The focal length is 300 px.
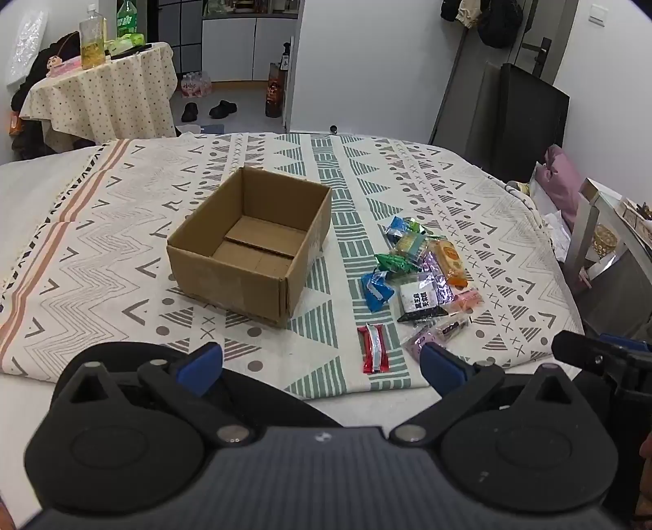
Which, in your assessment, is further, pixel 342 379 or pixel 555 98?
pixel 555 98

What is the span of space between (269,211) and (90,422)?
458 millimetres

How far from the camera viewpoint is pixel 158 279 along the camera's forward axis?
39.7cm

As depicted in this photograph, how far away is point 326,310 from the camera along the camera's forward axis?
40.4 cm

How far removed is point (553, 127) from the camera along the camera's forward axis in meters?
0.749

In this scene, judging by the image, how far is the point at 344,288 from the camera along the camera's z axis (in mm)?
434

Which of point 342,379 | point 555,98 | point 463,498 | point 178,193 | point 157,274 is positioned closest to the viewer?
point 463,498

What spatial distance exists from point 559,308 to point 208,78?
112.65 inches

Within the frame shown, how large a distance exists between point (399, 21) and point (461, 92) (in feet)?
1.743

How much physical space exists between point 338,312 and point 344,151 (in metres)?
0.494

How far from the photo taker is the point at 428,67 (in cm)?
138.5

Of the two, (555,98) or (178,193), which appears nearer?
(178,193)

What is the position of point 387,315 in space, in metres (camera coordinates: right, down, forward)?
(0.091, 0.061, 0.413)

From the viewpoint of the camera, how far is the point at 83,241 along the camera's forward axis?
42.9cm

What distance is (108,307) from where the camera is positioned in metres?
0.351

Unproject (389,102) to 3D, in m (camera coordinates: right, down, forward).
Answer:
(0.403, -1.001, 1.570)

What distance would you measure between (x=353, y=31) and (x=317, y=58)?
0.828ft

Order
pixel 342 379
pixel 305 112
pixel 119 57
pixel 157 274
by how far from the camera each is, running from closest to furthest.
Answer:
1. pixel 342 379
2. pixel 157 274
3. pixel 119 57
4. pixel 305 112

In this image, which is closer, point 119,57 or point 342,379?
point 342,379

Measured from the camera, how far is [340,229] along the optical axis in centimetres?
52.5

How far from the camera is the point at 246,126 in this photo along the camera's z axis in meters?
1.803

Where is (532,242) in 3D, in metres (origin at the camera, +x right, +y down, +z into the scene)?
(0.464, -0.064, 0.548)

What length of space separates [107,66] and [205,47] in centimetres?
203.3
